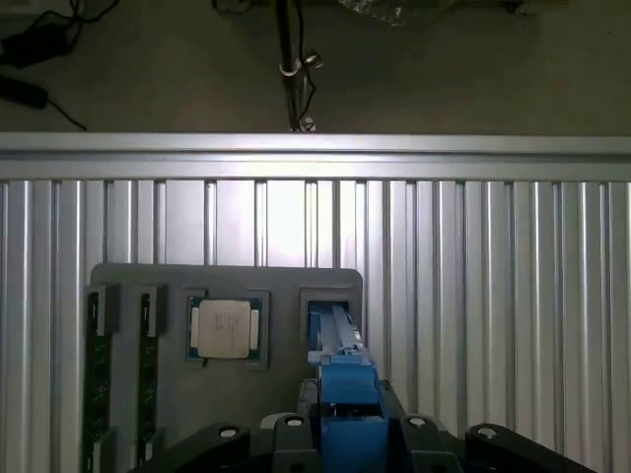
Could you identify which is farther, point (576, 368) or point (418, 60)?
point (418, 60)

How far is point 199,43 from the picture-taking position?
1177mm

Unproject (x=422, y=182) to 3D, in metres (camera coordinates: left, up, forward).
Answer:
(-0.087, 0.047, 0.314)

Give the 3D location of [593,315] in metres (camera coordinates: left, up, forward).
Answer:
(-0.228, -0.061, 0.315)

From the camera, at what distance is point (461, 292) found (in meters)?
0.312

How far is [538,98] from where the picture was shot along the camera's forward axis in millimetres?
1198

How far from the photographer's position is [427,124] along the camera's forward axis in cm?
117.0

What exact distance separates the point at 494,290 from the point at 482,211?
6.5 cm

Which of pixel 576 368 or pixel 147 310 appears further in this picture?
pixel 576 368

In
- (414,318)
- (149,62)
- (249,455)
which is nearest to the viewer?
(249,455)

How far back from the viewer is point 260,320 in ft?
0.944

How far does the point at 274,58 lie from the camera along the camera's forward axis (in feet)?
3.869

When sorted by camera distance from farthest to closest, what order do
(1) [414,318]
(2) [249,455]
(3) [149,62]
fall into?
1. (3) [149,62]
2. (1) [414,318]
3. (2) [249,455]

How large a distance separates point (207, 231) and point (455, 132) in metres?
1.073

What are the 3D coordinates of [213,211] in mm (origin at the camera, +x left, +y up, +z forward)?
(80, 24, 307)

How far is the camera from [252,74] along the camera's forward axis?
1.175m

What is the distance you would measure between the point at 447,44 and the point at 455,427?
1202 mm

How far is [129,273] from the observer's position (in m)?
0.290

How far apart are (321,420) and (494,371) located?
257mm

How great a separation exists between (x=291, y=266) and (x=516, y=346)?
193 millimetres

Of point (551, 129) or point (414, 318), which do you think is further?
point (551, 129)

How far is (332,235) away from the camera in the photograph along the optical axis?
30.9cm

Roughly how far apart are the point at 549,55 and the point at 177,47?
1.159 metres
